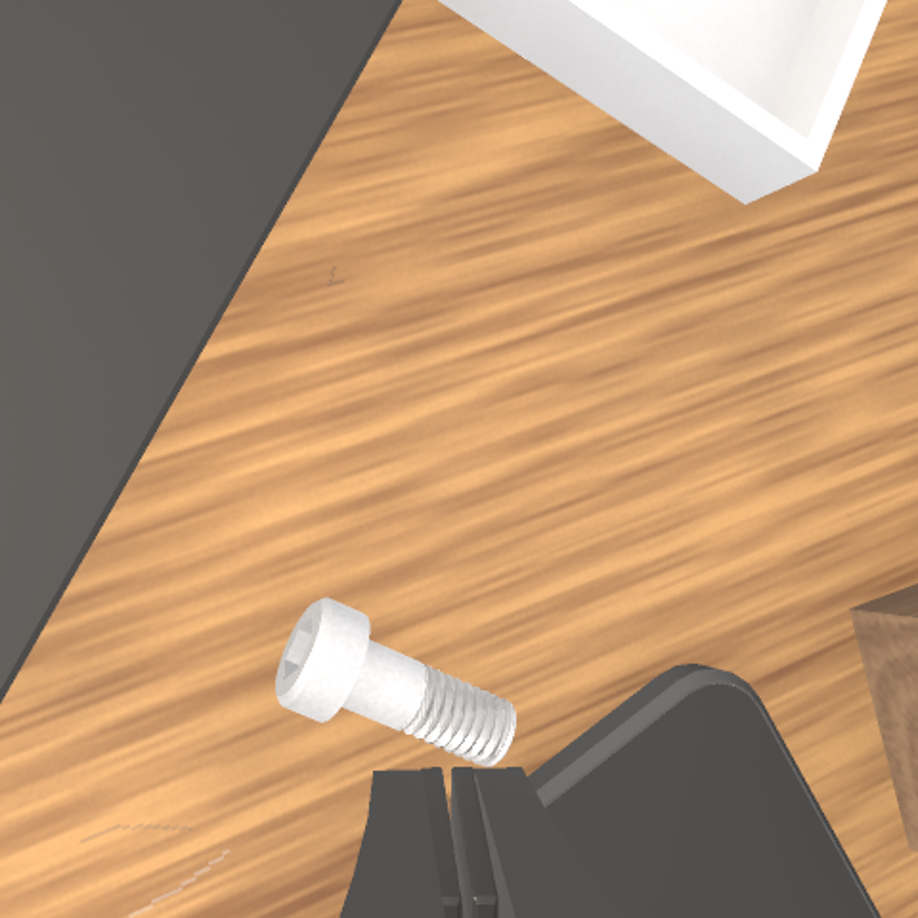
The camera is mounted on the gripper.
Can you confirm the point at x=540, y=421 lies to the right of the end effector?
Yes.

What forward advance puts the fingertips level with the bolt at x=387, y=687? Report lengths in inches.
0.7 in along the approach axis.

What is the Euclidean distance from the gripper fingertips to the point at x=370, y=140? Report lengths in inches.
The point at x=370, y=140 is 3.6 in away.

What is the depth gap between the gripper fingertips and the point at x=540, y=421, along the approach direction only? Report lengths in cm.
Roughly 5.0 cm.

